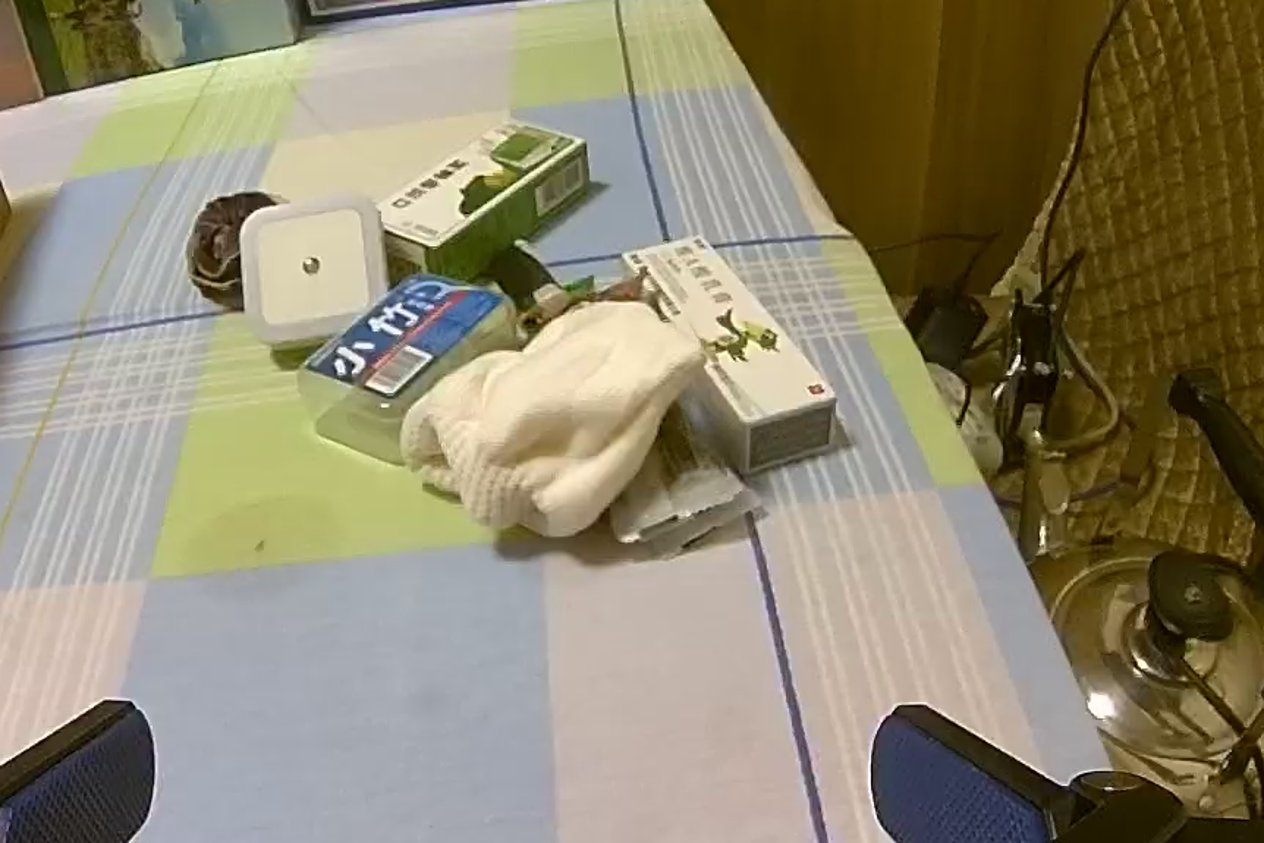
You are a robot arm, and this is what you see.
### With col = 1 - int(2 * x / width), which index would the dark scrunchie at (225, 236) get, column 0 or column 1?
column 1

### Sliding the camera sideways to centre the blue label at (408, 354), which way should it move, left or right?
left

